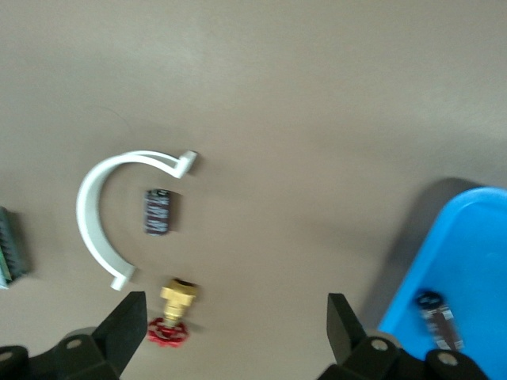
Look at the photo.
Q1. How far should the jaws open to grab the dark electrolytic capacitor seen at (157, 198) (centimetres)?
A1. 2.6 centimetres.

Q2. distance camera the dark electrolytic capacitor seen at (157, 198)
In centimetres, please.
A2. 32.8 centimetres.

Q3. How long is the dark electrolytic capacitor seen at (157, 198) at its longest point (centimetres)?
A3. 5.1 centimetres.

